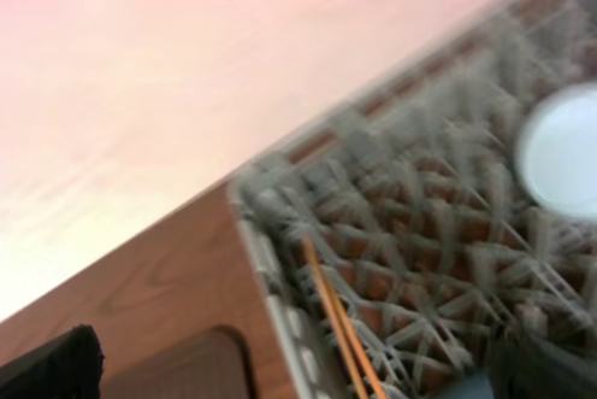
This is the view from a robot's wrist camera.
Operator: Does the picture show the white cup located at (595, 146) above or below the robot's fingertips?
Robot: In the picture, the white cup located at (595, 146) is above the robot's fingertips.
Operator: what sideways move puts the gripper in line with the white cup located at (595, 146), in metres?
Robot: It comes to 0.219 metres to the right.
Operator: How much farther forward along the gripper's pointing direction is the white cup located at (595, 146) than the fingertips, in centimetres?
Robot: Roughly 20.0 centimetres.
